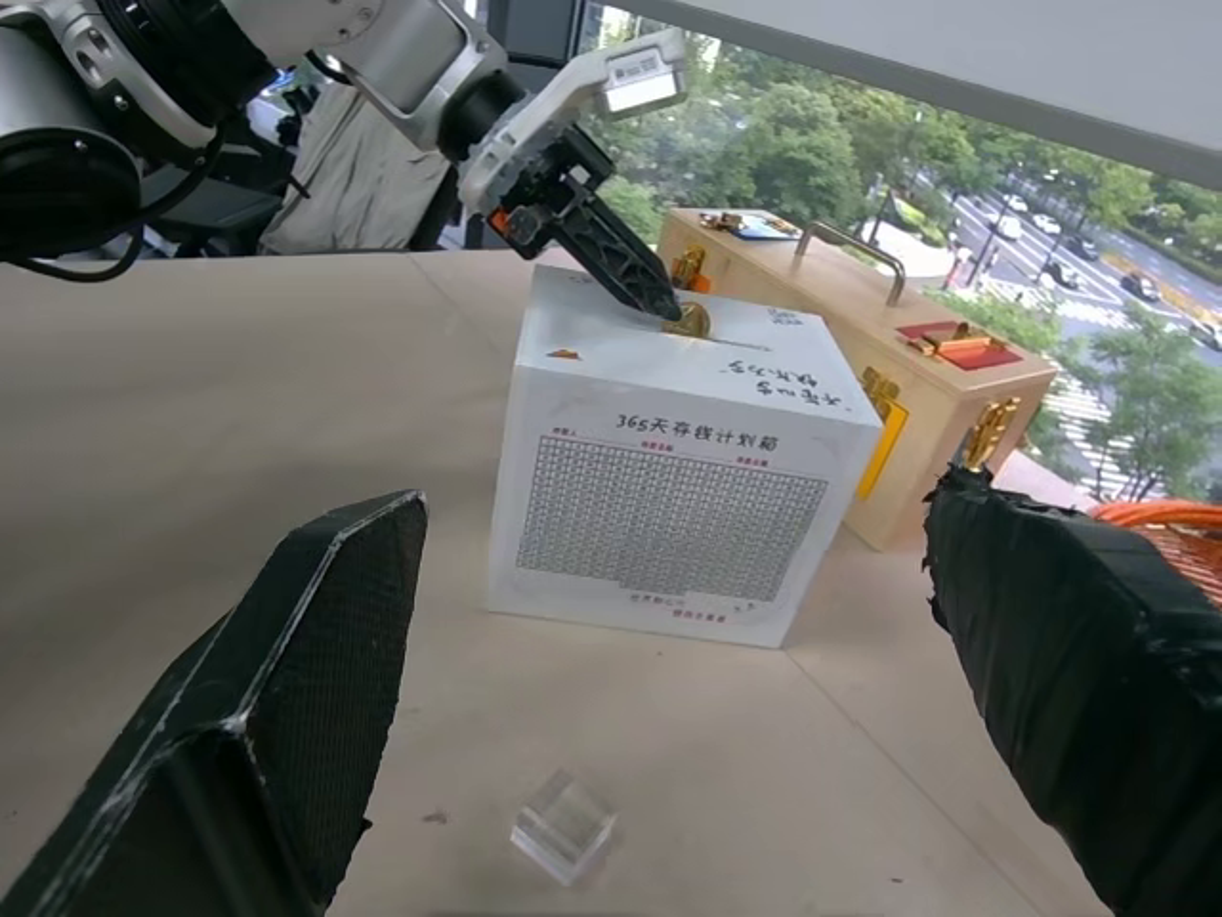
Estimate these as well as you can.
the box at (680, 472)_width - 6.4 in
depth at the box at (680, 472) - 13.7 in
